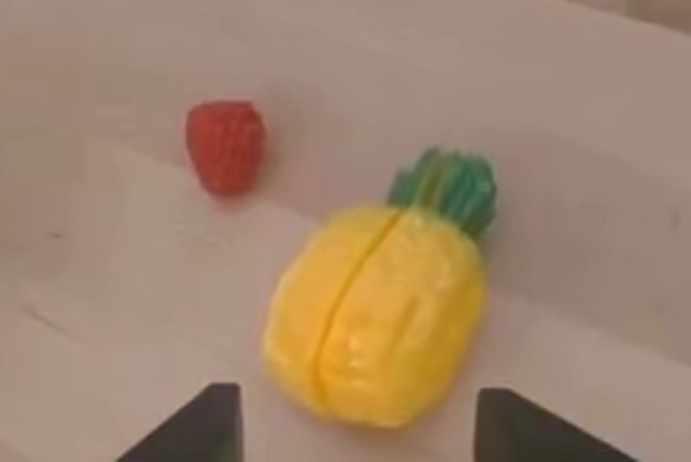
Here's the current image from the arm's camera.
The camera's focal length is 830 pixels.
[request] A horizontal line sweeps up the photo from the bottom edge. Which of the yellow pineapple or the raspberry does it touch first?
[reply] the yellow pineapple
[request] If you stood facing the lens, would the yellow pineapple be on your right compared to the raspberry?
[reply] no
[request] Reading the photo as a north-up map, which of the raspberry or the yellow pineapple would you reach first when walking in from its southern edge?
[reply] the yellow pineapple
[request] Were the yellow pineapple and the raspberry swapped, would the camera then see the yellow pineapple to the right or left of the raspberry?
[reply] left
